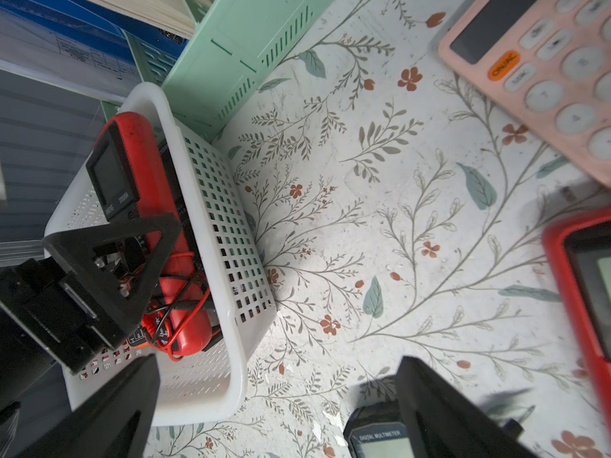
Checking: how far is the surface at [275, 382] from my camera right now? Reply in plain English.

The surface at [275, 382] sits 11.5 inches from the camera.

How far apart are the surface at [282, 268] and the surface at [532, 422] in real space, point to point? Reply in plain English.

In the real scene, the surface at [282, 268] and the surface at [532, 422] are separated by 8.5 inches, point to point.

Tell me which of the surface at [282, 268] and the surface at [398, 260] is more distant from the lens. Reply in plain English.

Comparing the surface at [398, 260] and the surface at [282, 268], the more distant object is the surface at [282, 268].

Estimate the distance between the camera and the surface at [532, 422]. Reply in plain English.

From the look of it, the surface at [532, 422] is 7.6 inches from the camera.

